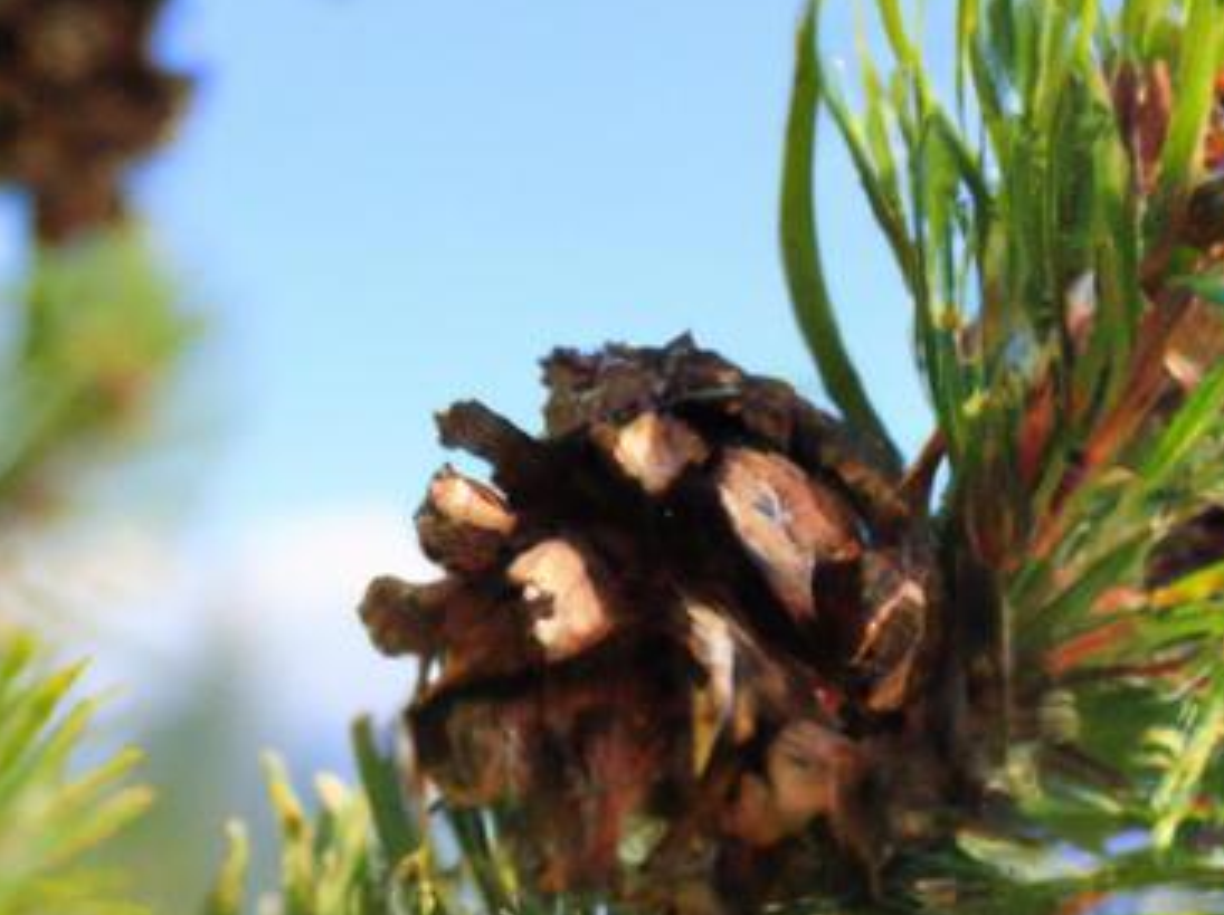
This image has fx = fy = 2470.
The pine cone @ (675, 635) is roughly 4.5 cm across.
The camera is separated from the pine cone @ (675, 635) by 17.2 cm.
